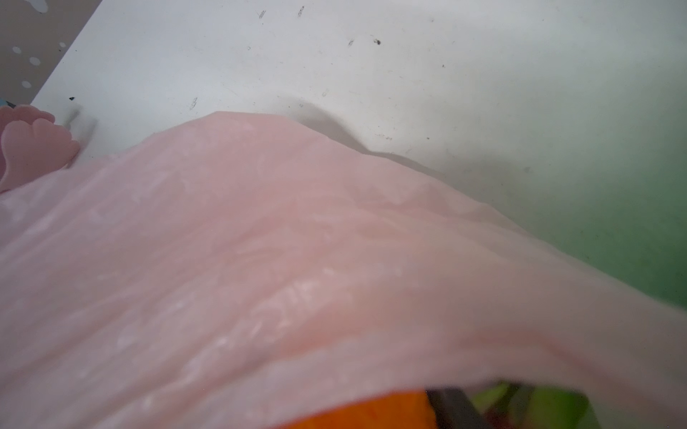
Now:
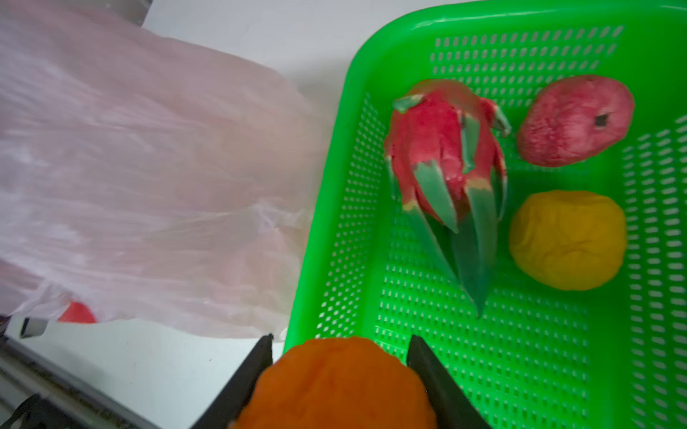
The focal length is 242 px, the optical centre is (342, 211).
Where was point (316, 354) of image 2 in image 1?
moved
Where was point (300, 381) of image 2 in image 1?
moved
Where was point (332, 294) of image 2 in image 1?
out of view
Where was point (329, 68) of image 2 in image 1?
[567, 76]
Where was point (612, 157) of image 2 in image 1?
out of view
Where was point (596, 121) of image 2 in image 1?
out of view
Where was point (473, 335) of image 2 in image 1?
out of view
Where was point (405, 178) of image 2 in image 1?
out of view
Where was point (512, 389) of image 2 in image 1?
out of view
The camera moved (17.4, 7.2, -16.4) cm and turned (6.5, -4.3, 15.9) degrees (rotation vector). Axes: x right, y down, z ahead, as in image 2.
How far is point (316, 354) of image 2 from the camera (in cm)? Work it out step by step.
Same point in image 1: it moved, so can't triangulate
Estimated depth ~ 7.5 cm
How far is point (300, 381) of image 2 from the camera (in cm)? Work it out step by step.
Same point in image 1: it moved, so can't triangulate
Estimated depth ~ 6.8 cm
